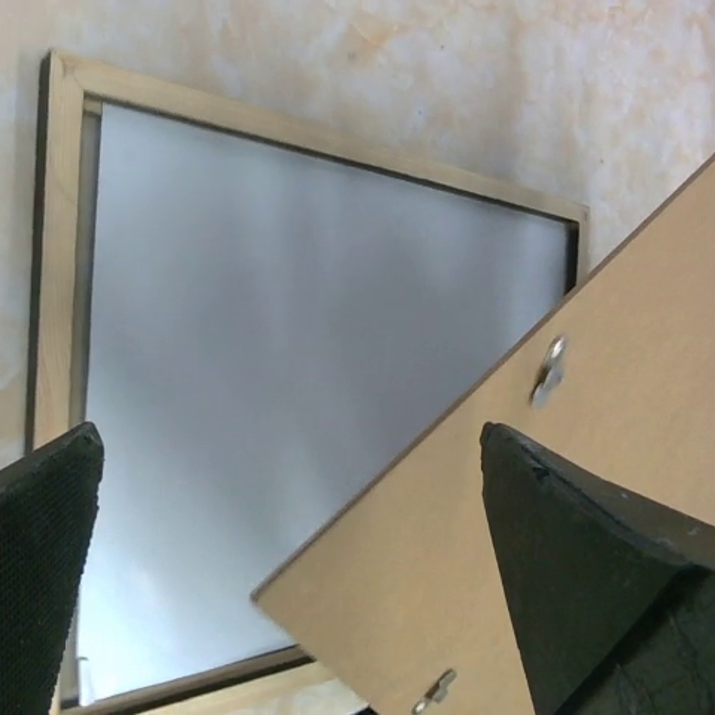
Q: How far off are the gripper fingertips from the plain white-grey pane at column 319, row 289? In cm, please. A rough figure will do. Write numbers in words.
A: twenty-six centimetres
